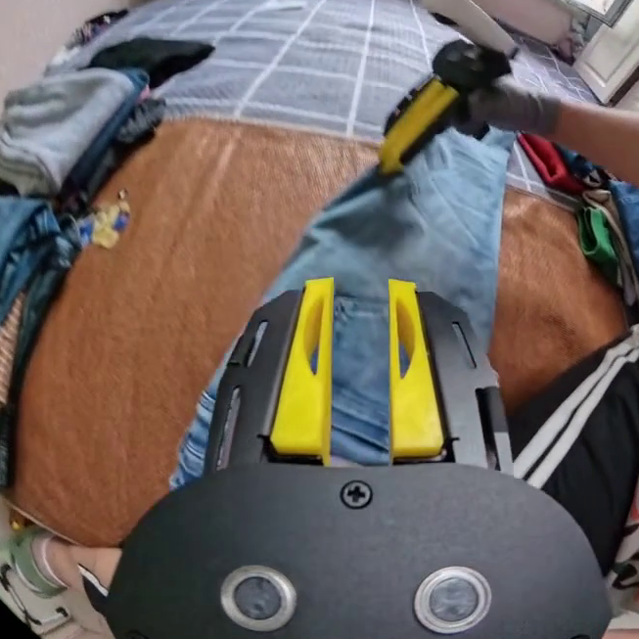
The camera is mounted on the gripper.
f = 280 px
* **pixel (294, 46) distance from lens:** 28.3 in.
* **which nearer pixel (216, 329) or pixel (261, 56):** Pixel (216, 329).
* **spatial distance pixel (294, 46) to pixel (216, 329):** 42.3 in.
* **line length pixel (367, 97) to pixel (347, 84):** 3.5 in.
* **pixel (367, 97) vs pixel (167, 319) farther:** Pixel (367, 97).
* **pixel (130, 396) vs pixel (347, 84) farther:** Pixel (347, 84).
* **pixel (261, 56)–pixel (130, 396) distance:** 42.6 in.
